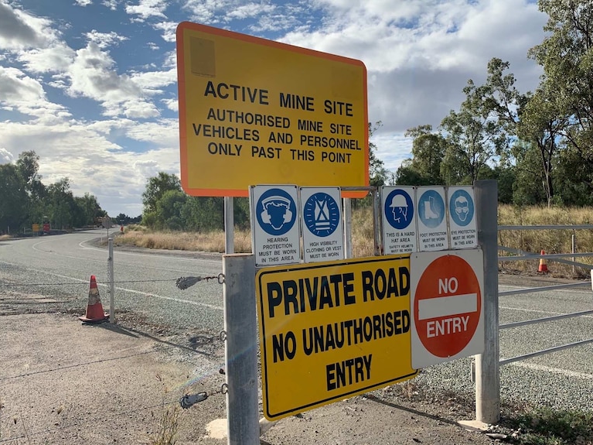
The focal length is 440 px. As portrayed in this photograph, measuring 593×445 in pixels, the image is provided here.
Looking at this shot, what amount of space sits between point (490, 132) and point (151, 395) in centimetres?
3449

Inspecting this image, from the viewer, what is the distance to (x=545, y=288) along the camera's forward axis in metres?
4.00

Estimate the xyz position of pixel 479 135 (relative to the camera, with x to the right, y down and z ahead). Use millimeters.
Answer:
(14154, -6761, 34035)

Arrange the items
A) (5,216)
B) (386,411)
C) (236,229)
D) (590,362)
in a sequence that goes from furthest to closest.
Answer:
1. (5,216)
2. (236,229)
3. (590,362)
4. (386,411)

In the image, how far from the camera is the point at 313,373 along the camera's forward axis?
2.70 metres

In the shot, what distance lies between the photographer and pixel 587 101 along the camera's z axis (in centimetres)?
2067

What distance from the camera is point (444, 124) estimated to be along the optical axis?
118 feet

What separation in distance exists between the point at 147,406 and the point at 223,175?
2224 mm

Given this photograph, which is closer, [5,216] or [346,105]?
[346,105]

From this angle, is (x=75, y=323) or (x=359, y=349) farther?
(x=75, y=323)

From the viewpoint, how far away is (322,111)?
139 inches

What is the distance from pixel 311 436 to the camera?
10.5 ft

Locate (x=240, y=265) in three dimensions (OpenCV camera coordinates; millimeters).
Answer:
(-303, 232, 2348)

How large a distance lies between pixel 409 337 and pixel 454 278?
0.58 meters

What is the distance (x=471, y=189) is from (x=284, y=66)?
174 cm

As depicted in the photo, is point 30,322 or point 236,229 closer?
point 30,322

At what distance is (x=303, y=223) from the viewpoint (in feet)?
8.76

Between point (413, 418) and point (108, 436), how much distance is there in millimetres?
2317

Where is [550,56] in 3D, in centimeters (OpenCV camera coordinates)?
(1199, -785, 2082)

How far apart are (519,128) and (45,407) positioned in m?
26.3

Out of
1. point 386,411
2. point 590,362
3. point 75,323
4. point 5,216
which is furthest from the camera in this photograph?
point 5,216

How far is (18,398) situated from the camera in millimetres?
3998

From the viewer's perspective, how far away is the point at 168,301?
889 centimetres
